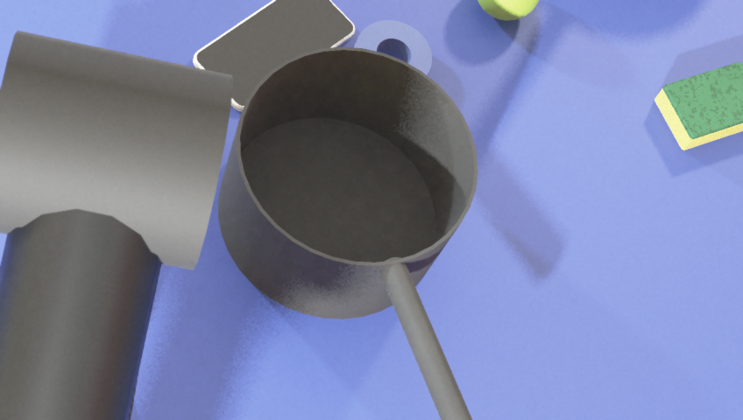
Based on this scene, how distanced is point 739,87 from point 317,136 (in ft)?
1.33

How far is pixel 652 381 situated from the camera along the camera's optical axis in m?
1.57

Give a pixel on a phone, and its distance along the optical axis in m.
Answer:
(272, 41), 1.623 m

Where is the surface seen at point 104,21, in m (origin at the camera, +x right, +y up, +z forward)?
(-0.235, 0.166, 1.602)

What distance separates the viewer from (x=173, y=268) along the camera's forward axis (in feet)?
4.96

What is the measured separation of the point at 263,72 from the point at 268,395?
30.1 centimetres

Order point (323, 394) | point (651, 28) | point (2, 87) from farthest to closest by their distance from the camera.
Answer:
1. point (651, 28)
2. point (323, 394)
3. point (2, 87)

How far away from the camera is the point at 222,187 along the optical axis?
1525 millimetres

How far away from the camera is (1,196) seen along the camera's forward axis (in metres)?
0.84

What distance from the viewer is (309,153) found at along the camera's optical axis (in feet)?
5.20

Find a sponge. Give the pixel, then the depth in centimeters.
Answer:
(704, 106), 167.7 centimeters

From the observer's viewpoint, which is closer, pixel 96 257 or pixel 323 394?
pixel 96 257

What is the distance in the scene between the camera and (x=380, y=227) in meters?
1.57

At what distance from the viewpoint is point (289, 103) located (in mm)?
1564

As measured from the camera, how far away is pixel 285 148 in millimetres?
1582

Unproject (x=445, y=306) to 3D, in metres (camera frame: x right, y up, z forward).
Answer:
(0.063, -0.083, 1.554)

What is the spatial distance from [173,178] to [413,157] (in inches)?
30.05

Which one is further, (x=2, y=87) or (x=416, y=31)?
(x=416, y=31)

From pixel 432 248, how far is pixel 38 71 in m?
0.64
